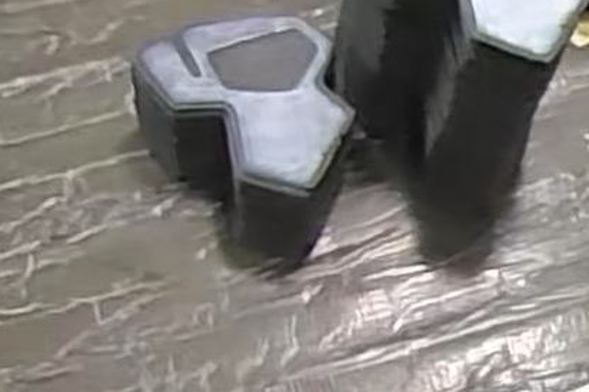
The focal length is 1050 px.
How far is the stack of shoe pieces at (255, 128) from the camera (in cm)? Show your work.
Edge pixels: (260, 16), (260, 262)
Real size: about 13.7 cm
Size in pixels = 262 - 16 = 246 px
Depth = focal length * real size / size in pixels = 1050 * 13.7 / 246 = 58.5 cm
